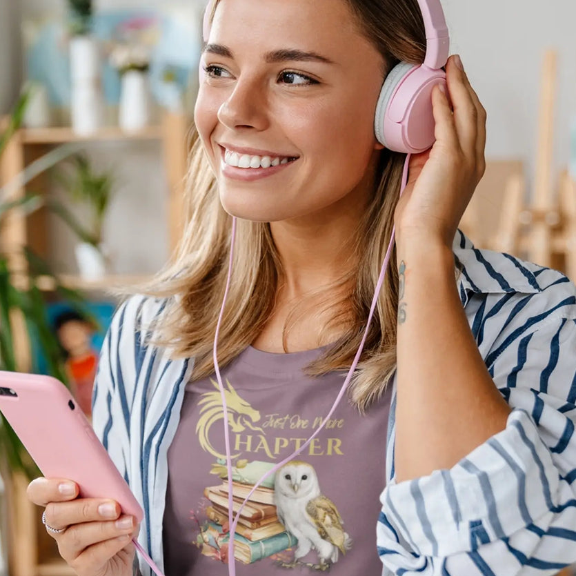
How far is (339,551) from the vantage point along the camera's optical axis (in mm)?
1140

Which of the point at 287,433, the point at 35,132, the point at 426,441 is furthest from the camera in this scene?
the point at 35,132

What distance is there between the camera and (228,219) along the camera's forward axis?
1.38 meters

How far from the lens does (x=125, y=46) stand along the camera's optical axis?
4231 mm

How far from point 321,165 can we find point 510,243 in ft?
8.72

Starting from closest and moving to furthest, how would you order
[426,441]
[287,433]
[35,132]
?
[426,441], [287,433], [35,132]

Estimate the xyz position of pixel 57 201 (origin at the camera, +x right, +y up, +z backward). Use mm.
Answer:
(-964, 364, -4383)

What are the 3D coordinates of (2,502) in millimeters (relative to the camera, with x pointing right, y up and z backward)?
(-1138, -856, -4149)

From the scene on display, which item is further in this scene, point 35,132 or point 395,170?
point 35,132

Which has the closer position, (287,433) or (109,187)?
(287,433)

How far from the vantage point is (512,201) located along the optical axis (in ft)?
12.1

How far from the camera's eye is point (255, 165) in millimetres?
1135

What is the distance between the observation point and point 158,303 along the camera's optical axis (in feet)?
4.47

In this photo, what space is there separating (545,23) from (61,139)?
1.94 m

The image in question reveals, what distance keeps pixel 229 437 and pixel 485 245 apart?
282 cm

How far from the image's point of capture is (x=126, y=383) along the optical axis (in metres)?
1.32

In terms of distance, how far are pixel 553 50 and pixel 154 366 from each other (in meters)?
3.16

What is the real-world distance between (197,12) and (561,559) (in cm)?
357

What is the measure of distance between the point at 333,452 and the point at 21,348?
3.04 meters

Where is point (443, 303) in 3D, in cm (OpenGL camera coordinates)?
(15, -1, -103)

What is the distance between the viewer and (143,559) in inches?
48.4

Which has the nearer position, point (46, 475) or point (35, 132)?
point (46, 475)

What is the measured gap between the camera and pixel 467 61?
4137 millimetres
